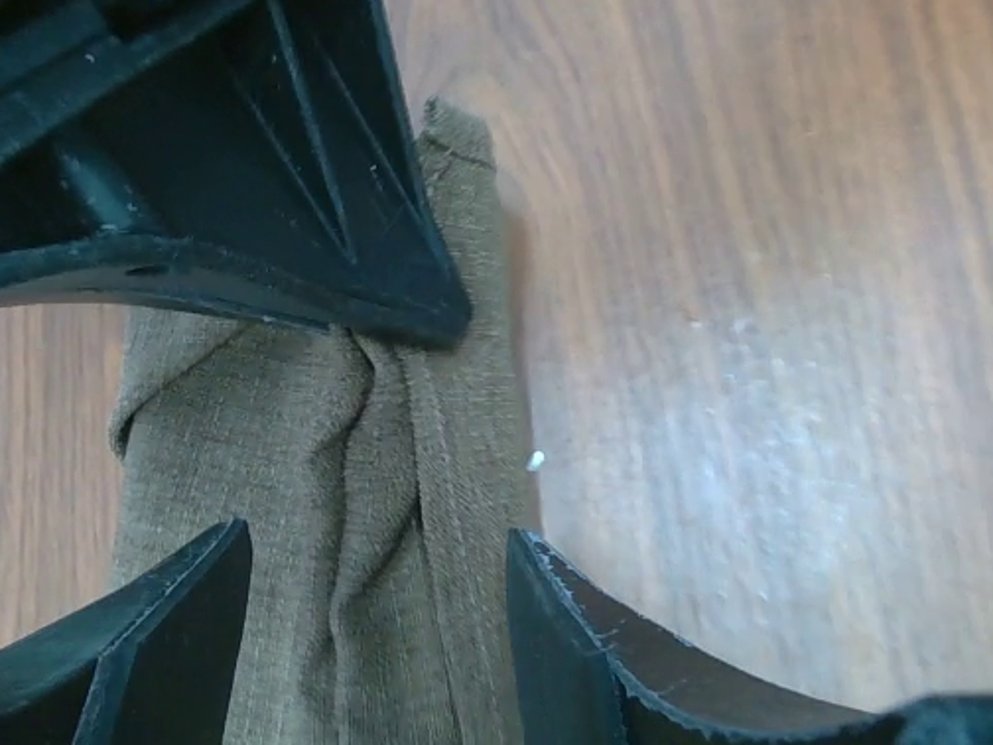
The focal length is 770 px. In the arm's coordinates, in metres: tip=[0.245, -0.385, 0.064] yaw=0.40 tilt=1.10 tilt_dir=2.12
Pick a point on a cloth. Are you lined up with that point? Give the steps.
Cloth: pixel (369, 458)
Going straight down, the gripper lands at: (428, 558)
Gap right in the image ≈ -0.014 m
Gap up in the image ≈ 0.024 m
Image right, in the arm's axes = (cos(yaw), sin(yaw)) = (cos(0.40), sin(0.40)) = (0.921, 0.389)
Image up, in the arm's axes = (-sin(yaw), cos(yaw)) = (-0.389, 0.921)
Move = gap right * image right + gap up * image up = -0.014 * (0.921, 0.389) + 0.024 * (-0.389, 0.921) = (-0.022, 0.017) m
New position = tip + move = (0.245, -0.385) + (-0.022, 0.017) = (0.223, -0.368) m
Length of the move = sqrt((-0.022)^2 + 0.017^2) = 0.028 m
Lined up (within 0.02 m)? 0.028 >= 0.02, so no
